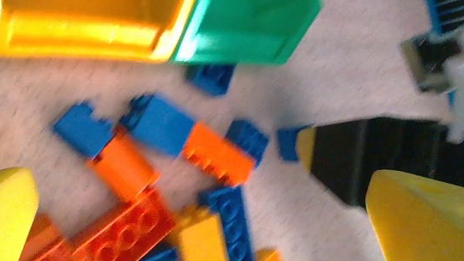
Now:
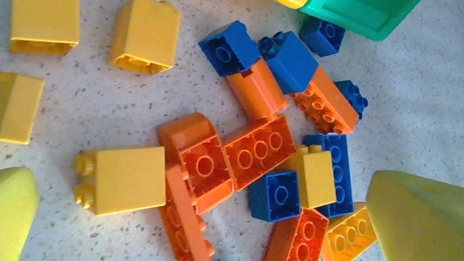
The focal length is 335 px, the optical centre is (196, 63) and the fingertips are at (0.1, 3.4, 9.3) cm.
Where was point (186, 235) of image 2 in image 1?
out of view
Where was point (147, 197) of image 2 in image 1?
out of view
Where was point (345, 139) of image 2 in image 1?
[240, 190]
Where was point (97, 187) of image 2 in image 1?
out of view
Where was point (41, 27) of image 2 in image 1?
out of view
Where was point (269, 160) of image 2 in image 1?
[140, 245]
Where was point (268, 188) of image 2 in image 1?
out of view
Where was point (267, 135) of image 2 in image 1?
[135, 218]
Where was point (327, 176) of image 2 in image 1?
[214, 244]
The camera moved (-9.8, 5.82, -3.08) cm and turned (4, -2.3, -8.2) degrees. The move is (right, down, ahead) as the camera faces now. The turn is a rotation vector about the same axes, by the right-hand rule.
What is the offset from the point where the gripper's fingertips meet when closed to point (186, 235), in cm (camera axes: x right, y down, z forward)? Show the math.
Same point in image 1: out of view, so can't triangulate
Depth by eye ≈ 18.7 cm
Right of the camera = (x - centre x) · depth / focal length = (186 - 196) · 18.7 / 335 = -0.6 cm
Down from the camera = (y - centre y) · depth / focal length = (235 - 63) · 18.7 / 335 = 9.6 cm
From the fingertips = (right, down, depth) - fingertips = (-0.6, 9.6, 18.7) - (0.1, 3.4, 9.3) = (-0.7, 6.2, 9.4) cm
If I closed now, would that point be between the fingertips? no
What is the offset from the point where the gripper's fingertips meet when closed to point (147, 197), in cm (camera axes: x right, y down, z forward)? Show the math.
Same point in image 1: out of view, so can't triangulate
Depth by eye ≈ 17.7 cm
Right of the camera = (x - centre x) · depth / focal length = (147 - 196) · 17.7 / 335 = -2.6 cm
Down from the camera = (y - centre y) · depth / focal length = (197 - 63) · 17.7 / 335 = 7.1 cm
From the fingertips = (right, down, depth) - fingertips = (-2.6, 7.1, 17.7) - (0.1, 3.4, 9.3) = (-2.7, 3.7, 8.4) cm
If I closed now, would that point be between the fingertips? no
